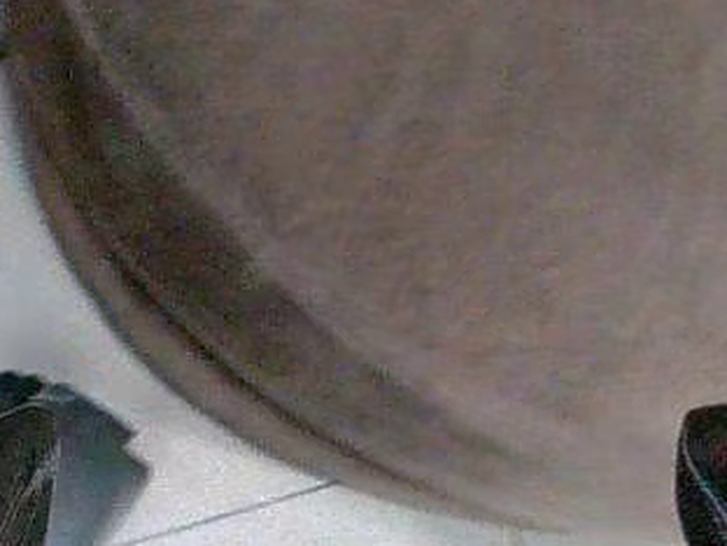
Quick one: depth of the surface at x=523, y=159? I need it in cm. 41.2 centimetres
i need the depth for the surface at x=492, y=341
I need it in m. 0.402 metres
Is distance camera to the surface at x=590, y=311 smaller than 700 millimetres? yep
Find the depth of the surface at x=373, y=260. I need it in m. 0.395 metres
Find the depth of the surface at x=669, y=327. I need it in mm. 417 millimetres
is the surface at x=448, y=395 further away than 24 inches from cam nope
